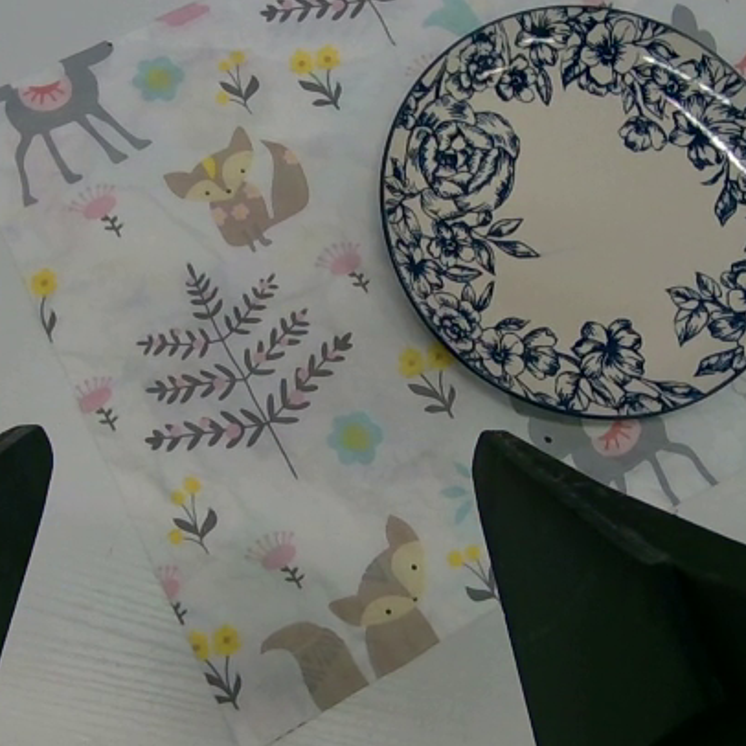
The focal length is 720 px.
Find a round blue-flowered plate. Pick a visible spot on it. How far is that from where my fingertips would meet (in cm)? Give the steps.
Where the fingertips would meet: pixel (260, 442), depth ≈ 14.9 cm
Round blue-flowered plate: pixel (596, 212), depth ≈ 36.9 cm
Forward = object depth - fingertip depth = 36.9 - 14.9 = 22.0 cm
Right of the fingertips ≈ 16.5 cm
Down from the fingertips ≈ -9.4 cm
Total distance = √(forward² + right² + down²) = √(22.0² + 16.5² + (-9.4)²) = 29.1 cm
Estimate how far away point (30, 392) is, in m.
0.35
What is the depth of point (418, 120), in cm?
36.2
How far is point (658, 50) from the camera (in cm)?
37.4
